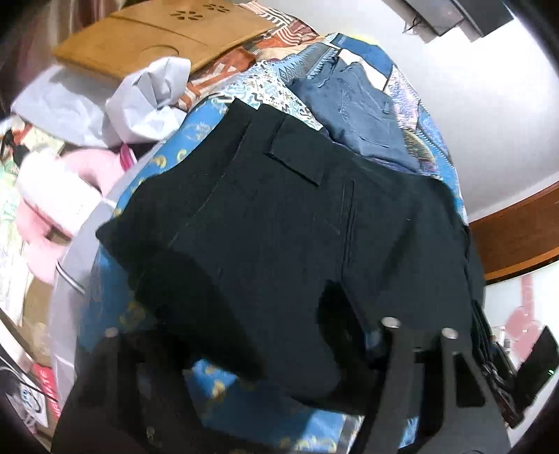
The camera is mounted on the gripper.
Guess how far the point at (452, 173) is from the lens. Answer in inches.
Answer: 21.6 inches
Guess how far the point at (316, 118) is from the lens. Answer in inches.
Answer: 10.1 inches
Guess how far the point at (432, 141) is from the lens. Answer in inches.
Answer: 21.9 inches
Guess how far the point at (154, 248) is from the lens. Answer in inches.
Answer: 3.5 inches
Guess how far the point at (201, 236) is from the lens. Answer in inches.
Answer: 3.9 inches
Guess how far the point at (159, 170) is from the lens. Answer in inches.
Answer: 4.7 inches
